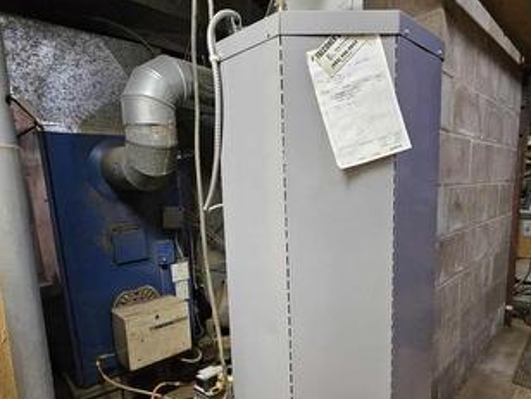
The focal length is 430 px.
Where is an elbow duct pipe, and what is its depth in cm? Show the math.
Location: (149, 125)
Opposite edges: (130, 189), (169, 57)
Size in pixels = √((169 − 130)² + (189 − 57)²) = 138 px
Actual size ≈ 45.0 cm
Depth = focal length × actual size / size in pixels = 430 × 45.0 / 138 = 140.2 cm
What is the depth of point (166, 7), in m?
1.520
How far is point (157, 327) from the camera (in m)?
1.529
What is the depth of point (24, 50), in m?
1.492
